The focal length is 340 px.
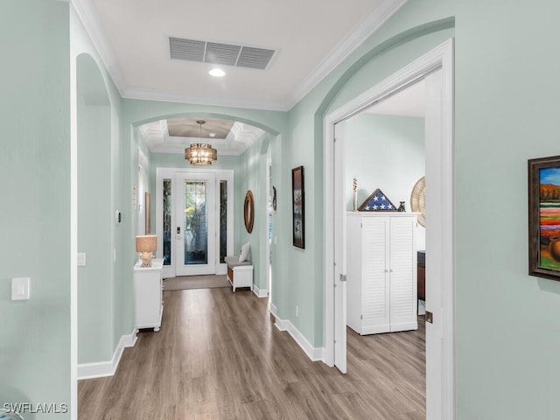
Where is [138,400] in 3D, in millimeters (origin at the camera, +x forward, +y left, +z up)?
(2709, 1114, -1500)

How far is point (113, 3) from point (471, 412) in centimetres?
301

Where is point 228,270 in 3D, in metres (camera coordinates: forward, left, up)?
(6.73, 1.00, -1.19)

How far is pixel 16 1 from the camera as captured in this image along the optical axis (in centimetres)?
187

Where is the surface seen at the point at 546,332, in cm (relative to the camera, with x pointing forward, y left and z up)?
(126, -97, -45)

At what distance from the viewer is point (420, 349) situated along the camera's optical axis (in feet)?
12.1

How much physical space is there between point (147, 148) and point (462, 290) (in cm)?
641

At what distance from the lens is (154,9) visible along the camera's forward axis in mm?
2221

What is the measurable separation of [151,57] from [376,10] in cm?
185

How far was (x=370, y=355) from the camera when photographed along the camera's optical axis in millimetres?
3541

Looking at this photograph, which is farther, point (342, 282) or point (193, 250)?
point (193, 250)

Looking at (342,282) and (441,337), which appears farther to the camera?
(342,282)

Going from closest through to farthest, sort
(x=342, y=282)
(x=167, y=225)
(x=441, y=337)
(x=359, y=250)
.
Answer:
(x=441, y=337) → (x=342, y=282) → (x=359, y=250) → (x=167, y=225)

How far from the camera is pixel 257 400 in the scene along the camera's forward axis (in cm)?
271

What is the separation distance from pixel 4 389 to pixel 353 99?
293cm

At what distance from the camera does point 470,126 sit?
1.59 meters

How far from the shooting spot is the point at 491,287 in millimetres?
1485

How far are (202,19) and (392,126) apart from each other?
3278mm

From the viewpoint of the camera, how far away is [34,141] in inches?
73.9

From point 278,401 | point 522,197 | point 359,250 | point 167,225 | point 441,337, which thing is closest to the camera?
point 522,197

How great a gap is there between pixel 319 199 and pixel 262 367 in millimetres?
1708

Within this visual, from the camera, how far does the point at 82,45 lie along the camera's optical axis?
220 centimetres

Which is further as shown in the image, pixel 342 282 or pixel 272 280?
pixel 272 280
